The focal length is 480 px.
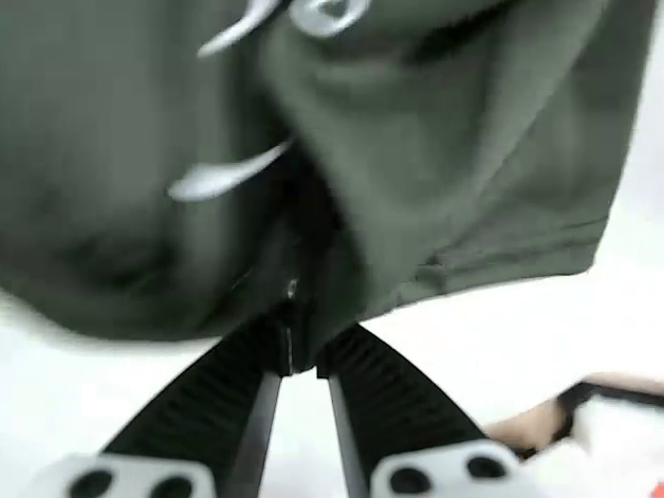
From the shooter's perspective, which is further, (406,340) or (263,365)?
(406,340)

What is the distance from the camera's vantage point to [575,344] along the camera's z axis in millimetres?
196

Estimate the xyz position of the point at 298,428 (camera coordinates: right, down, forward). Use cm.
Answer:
(-1.4, 7.8, 20.7)

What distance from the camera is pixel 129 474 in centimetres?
7.2

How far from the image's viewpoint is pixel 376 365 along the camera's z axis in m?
0.107

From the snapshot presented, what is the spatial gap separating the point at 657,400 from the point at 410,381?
18.1 centimetres

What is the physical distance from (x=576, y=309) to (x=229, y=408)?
14.9cm

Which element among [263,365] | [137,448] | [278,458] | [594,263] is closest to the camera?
[137,448]

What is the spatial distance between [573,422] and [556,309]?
0.070 metres

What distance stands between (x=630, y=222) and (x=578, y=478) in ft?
0.413

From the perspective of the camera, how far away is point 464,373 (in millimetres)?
200

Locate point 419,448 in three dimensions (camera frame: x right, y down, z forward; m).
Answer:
(0.015, 0.034, 0.082)

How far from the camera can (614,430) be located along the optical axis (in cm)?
20.4

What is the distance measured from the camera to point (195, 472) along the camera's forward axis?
0.072m

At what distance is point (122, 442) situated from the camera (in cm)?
8.0

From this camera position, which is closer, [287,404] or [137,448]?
[137,448]

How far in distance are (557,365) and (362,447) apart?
0.490 ft

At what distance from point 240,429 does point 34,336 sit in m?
0.124

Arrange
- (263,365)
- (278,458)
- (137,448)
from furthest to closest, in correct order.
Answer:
(278,458), (263,365), (137,448)

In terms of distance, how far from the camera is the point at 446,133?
131mm

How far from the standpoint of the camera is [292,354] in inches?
4.77

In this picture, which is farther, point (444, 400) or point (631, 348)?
point (631, 348)

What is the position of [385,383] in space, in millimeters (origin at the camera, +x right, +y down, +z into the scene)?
(11, 28, 100)
